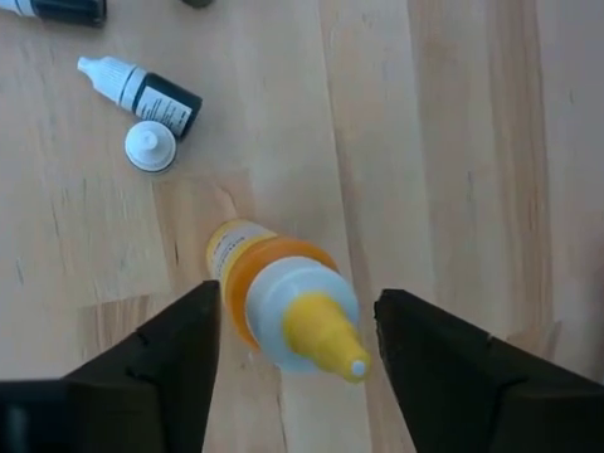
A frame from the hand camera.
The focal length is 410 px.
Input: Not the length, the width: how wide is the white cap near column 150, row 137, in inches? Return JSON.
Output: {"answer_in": 0.7}
